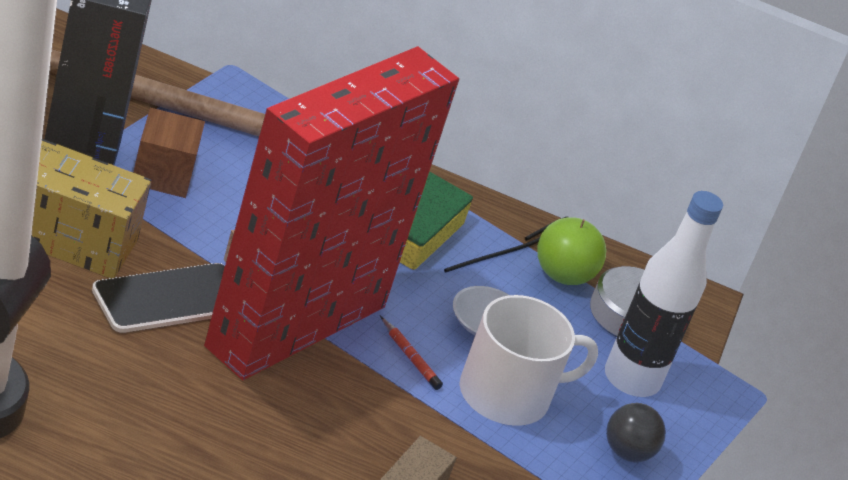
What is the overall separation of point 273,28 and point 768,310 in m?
1.045

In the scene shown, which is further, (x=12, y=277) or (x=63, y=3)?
(x=63, y=3)

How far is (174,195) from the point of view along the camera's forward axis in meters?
2.361

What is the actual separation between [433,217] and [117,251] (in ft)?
1.123

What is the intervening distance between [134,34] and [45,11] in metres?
0.446

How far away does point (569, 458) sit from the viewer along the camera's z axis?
2.213 m

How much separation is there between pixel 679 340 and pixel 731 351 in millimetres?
1222

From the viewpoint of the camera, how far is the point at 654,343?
2.261 m

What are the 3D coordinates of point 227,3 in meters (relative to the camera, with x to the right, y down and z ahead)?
(-0.246, -0.296, 2.909)

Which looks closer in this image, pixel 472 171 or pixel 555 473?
pixel 555 473

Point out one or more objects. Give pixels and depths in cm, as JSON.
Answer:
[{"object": "cube", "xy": [168, 151], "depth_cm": 232.7}, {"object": "pen", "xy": [413, 355], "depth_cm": 225.4}]

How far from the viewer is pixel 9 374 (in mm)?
2062

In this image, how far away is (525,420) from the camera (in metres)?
2.228

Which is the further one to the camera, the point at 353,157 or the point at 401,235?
the point at 401,235

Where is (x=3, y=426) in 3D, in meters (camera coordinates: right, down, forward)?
(-0.368, 0.163, 2.035)

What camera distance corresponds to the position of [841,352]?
11.608ft

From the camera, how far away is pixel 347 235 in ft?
7.077

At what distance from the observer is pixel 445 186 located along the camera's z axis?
2422mm
